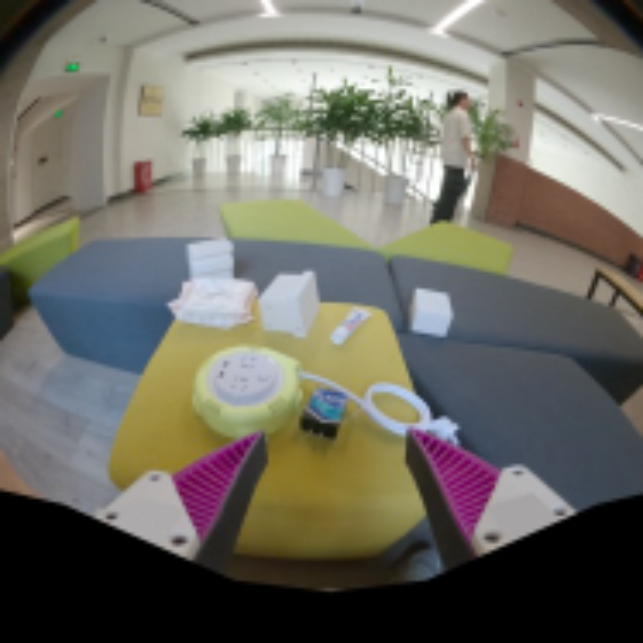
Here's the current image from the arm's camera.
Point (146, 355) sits 0.821 m from the camera.
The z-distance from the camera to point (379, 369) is 0.459 m.
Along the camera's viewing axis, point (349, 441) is 0.344 m out.
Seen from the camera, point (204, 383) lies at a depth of 0.351 m.
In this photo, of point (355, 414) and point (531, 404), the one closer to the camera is point (355, 414).
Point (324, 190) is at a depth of 3.878 m.
